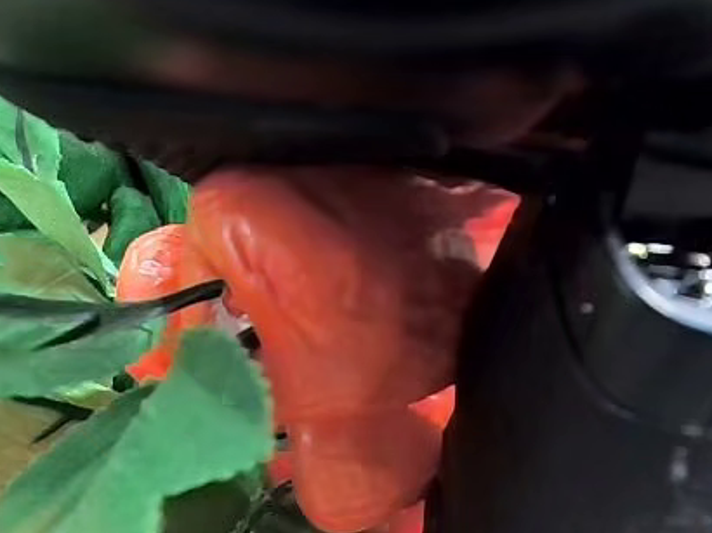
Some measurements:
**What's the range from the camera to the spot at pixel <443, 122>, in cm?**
5.8 centimetres.

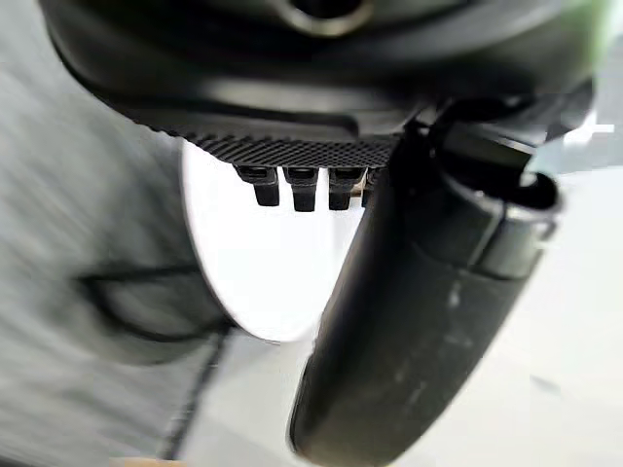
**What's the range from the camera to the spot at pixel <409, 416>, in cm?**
6.3 centimetres.

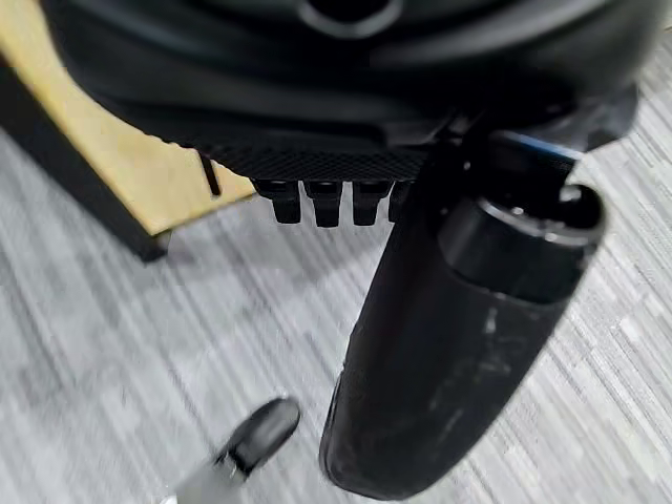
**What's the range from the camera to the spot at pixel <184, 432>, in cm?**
55.2 centimetres.

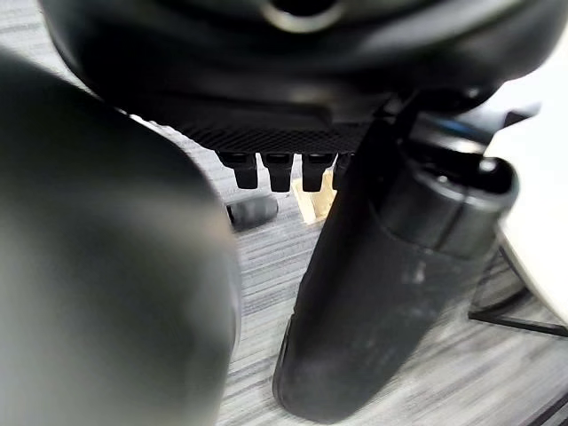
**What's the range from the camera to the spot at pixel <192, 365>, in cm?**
8.2 centimetres.

